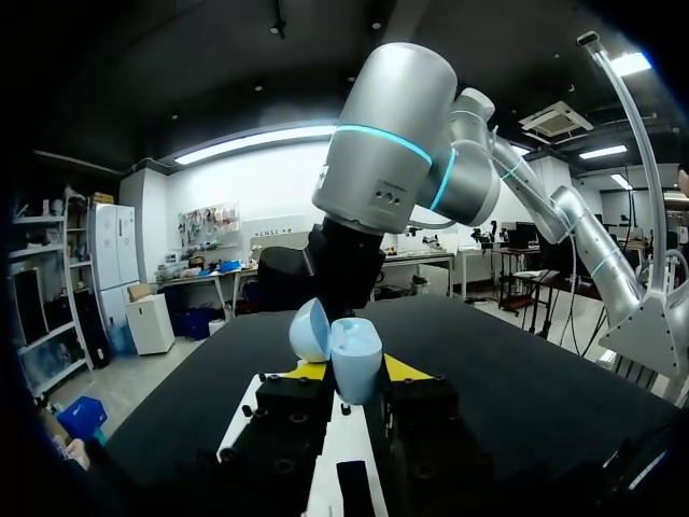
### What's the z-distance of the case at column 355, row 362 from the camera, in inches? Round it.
4 inches

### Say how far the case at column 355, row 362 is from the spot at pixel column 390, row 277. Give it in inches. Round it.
121 inches

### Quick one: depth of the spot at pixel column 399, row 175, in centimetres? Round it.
17 centimetres

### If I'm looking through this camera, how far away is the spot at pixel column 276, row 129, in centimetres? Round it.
234 centimetres

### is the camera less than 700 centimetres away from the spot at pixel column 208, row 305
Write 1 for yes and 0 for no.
1

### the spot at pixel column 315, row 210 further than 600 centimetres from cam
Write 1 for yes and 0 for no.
0

